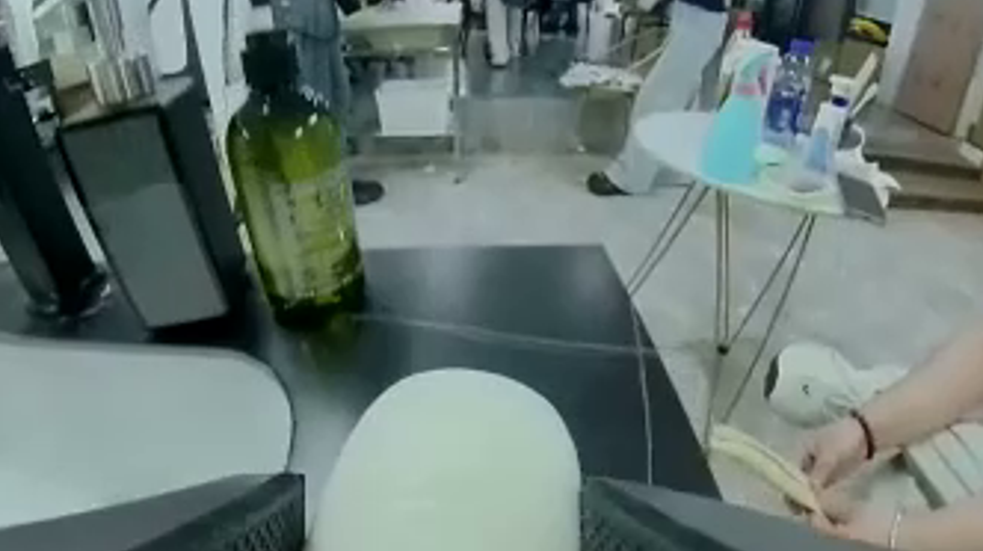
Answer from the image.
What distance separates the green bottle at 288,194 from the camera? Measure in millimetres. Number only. 211
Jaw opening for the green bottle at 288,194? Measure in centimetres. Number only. 5.7
